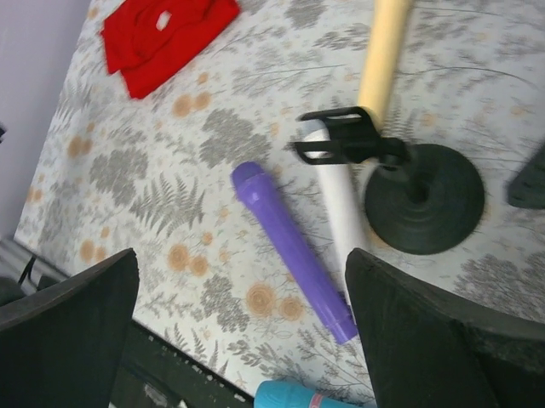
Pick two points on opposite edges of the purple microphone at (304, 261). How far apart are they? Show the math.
Actual size ≈ 23.0 cm
Opposite edges: (239, 165), (354, 335)
Apparent size = √((354 − 239)² + (335 − 165)²) = 205 px
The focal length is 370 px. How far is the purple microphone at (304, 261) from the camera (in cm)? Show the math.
Depth = focal length × actual size ÷ apparent size = 370 × 23.0 ÷ 205 = 41.5 cm
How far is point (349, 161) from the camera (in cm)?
23.2
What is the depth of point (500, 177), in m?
0.341
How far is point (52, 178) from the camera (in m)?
0.749
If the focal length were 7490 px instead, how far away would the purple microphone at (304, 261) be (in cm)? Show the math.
Depth = focal length × actual size ÷ apparent size = 7490 × 23.0 ÷ 205 = 840.3 cm
